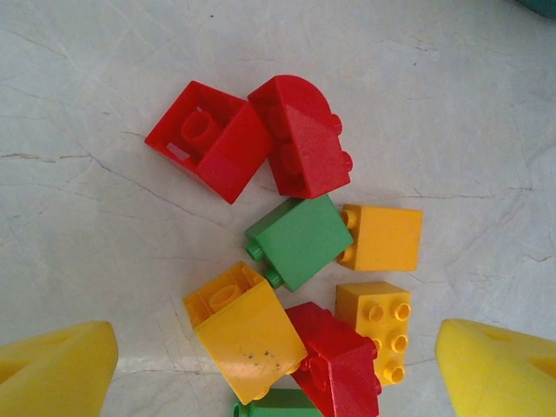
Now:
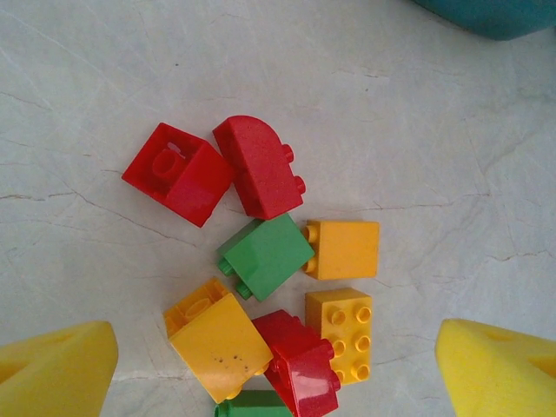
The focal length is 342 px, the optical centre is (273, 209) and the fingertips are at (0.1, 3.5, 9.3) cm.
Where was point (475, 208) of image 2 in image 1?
[517, 203]
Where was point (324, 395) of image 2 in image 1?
[365, 400]
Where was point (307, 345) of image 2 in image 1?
[350, 343]
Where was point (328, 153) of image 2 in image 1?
[370, 131]
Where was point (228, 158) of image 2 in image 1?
[266, 127]
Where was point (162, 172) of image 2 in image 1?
[193, 137]
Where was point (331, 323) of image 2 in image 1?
[368, 319]
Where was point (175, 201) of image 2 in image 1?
[208, 171]
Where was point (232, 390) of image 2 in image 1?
[261, 390]
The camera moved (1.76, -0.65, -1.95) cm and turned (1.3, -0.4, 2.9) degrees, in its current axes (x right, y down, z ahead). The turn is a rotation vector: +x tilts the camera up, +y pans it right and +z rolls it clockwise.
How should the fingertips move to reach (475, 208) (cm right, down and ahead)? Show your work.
Same point in image 1: (517, 203)
Lens distortion: small
Without the rotation = (517, 203) rotated by (-1.3, 0.4, -2.9) degrees = (520, 198)
Shift in x = 520 - 475 = 45 px
Pixels from centre = 520 - 273 = 247 px
Depth = (focal length * move right - pixels from centre * move ahead) / shift = (342 * 1.76 - 247 * (-1.95)) / 45 = (601.92 - (-481.65)) / 45 = 1083.57 / 45 = 24.1 cm
Right of the camera ≈ 14.5 cm
Down from the camera ≈ 0.0 cm
Offset = (right, down, depth) - fingertips = (14.5, 0.0, 24.1) - (0.1, 3.5, 9.3) = (14.4, -3.5, 14.8) cm
Between the fingers? no
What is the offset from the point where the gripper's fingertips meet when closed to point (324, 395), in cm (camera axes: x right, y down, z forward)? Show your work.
Same point in image 1: (365, 400)
Lens distortion: small
Without the rotation = (365, 400) rotated by (-1.3, 0.4, -2.9) degrees = (379, 406)
Shift in x = 379 - 324 = 55 px
Pixels from centre = 379 - 273 = 106 px
Depth = (focal length * move right - pixels from centre * move ahead) / shift = (342 * 1.76 - 106 * (-1.95)) / 55 = (601.92 - (-206.7)) / 55 = 808.62 / 55 = 14.7 cm
Right of the camera = (x - centre x) * depth / focal length = (324 - 273) * 14.7 / 342 = 2.2 cm
Down from the camera = (y - centre y) * depth / focal length = (395 - 209) * 14.7 / 342 = 8.0 cm
Offset = (right, down, depth) - fingertips = (2.2, 8.0, 14.7) - (0.1, 3.5, 9.3) = (2.1, 4.5, 5.4) cm
Between the fingers? no
